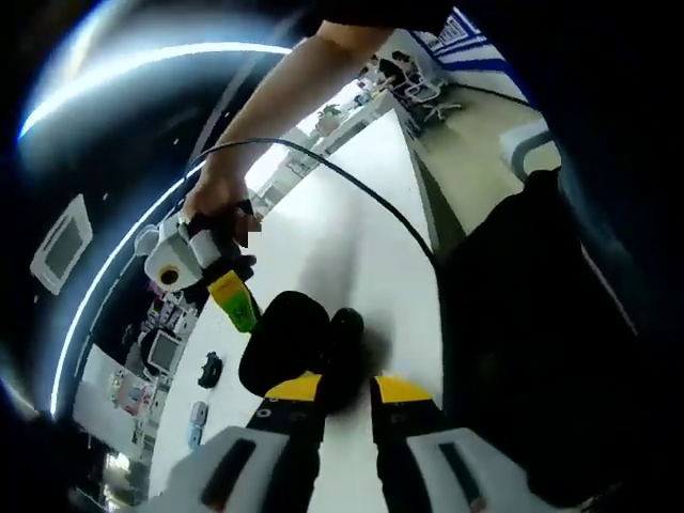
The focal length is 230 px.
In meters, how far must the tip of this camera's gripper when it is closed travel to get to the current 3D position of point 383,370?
0.034

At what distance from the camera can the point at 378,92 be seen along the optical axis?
5.994 ft

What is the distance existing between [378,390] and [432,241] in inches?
5.26

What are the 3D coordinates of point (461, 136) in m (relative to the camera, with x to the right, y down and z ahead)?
(1.088, -1.276, 1.677)

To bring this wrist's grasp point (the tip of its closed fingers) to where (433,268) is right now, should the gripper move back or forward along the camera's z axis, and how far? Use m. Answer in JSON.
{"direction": "forward", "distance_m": 0.034}

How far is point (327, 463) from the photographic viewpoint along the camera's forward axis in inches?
4.42

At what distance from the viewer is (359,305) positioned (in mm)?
194

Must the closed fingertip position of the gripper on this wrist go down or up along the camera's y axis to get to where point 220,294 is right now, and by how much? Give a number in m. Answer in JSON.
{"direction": "up", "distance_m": 0.032}

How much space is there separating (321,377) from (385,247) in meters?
0.143

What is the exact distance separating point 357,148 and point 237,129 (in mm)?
437

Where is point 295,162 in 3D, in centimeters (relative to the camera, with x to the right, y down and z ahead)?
(-112.4, -233.3, 444.7)

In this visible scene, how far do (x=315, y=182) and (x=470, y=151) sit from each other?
5.020 ft

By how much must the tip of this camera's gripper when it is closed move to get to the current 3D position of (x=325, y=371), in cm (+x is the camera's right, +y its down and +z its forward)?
(-1.1, 1.5, 1.2)

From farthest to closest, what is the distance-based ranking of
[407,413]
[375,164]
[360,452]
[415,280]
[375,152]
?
[375,152]
[375,164]
[415,280]
[360,452]
[407,413]

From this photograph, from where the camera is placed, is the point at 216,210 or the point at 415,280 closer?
the point at 415,280

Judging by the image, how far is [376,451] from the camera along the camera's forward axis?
0.100m

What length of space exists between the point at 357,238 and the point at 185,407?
2.030 feet

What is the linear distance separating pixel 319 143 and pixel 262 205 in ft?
6.760

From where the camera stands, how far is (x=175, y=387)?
639mm

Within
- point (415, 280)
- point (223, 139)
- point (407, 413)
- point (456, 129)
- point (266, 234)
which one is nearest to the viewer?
point (407, 413)

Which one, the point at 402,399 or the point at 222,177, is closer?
the point at 402,399

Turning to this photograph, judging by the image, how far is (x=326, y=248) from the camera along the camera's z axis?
0.311 meters

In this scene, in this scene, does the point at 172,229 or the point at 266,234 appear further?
the point at 266,234

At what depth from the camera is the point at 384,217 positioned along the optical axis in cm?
25.1

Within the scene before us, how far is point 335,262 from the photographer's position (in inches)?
10.62

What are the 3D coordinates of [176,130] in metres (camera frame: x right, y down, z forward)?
(-2.793, -2.284, 2.367)

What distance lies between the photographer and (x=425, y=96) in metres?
2.050
